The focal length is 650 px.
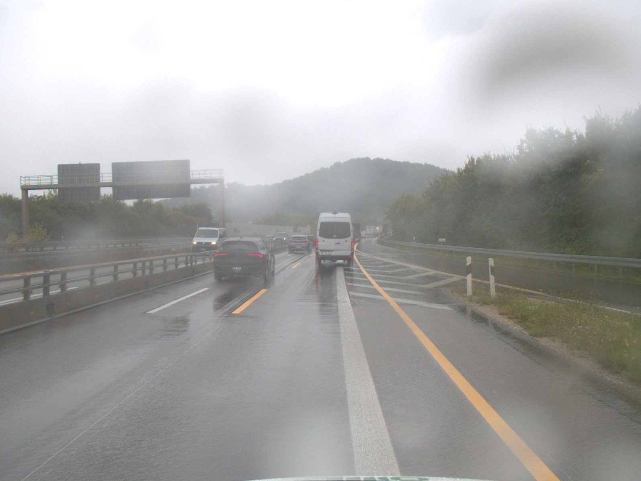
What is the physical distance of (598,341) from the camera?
8842 millimetres

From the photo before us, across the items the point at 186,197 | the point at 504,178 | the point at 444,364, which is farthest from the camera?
the point at 186,197

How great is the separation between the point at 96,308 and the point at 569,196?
99.7 ft

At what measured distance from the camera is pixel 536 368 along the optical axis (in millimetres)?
7684

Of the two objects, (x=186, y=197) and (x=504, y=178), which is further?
(x=186, y=197)

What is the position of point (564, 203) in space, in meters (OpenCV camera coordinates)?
(14.80, -2.12, 38.78)

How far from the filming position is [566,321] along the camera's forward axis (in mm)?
10793

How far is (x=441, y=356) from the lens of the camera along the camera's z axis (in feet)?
27.7

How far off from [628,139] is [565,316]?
25.2 m

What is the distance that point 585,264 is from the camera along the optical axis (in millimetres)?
33380

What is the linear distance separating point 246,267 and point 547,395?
591 inches

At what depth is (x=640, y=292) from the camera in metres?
23.9

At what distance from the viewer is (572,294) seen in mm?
13703

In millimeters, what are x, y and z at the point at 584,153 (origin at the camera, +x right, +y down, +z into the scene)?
(14391, -4519, 34716)

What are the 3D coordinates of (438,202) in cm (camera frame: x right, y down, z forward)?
(1228, -379, 6714)

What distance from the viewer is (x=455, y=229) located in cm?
6260

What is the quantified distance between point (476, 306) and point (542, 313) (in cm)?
348

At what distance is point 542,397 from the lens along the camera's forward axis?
6365mm

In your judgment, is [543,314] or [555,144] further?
[555,144]

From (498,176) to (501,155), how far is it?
4.79 m

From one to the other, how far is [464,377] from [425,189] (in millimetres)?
60833

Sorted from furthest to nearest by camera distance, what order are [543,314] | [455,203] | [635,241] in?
1. [455,203]
2. [635,241]
3. [543,314]

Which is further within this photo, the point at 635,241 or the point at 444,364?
the point at 635,241
